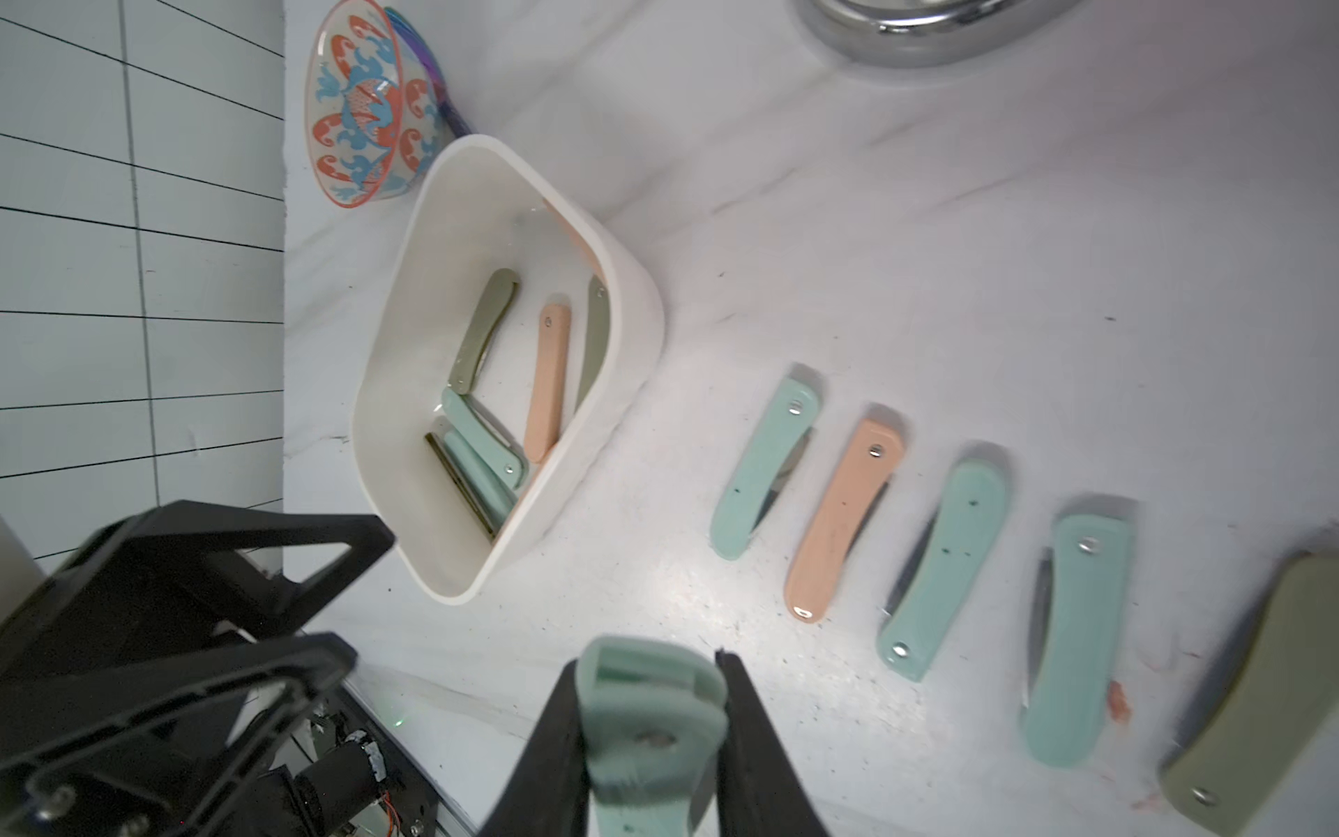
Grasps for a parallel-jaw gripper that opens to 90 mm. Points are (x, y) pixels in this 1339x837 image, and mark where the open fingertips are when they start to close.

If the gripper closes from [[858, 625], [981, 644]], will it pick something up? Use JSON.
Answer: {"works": true}

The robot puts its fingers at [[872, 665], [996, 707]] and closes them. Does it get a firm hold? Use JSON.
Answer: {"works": false, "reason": "slips"}

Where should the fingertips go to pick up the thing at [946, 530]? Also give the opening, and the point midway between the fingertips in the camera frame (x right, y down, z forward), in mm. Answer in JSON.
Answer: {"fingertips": [[888, 545], [1018, 578]], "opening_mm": 48, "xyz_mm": [131, 58, 204]}

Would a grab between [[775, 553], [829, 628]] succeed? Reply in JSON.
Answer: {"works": true}

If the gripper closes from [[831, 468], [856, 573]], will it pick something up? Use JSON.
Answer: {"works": false, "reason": "finger_hits_object"}

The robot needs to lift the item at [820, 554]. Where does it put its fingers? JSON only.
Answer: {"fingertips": [[798, 500], [887, 550]]}

